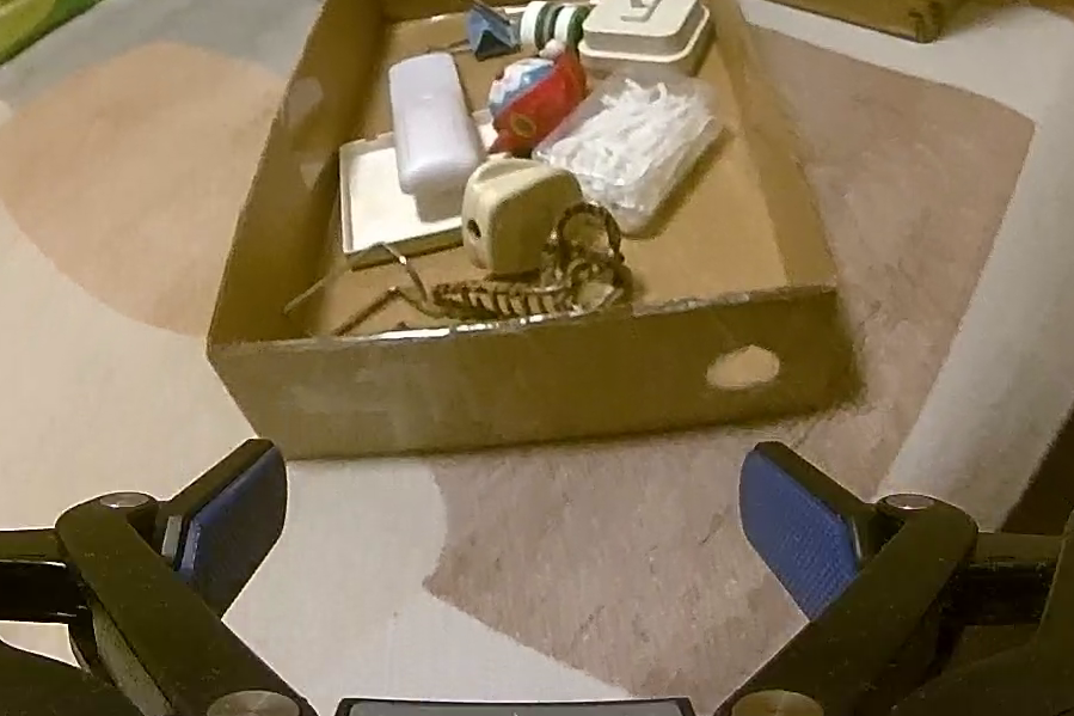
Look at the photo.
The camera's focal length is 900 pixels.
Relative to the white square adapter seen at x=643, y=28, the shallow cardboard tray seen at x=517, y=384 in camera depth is closer.
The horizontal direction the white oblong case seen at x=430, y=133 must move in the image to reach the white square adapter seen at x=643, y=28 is right.
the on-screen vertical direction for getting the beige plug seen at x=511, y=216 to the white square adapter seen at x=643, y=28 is up
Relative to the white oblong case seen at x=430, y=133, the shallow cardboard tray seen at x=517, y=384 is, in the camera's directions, 40 millimetres to the right, 99 millimetres down and 125 millimetres back.
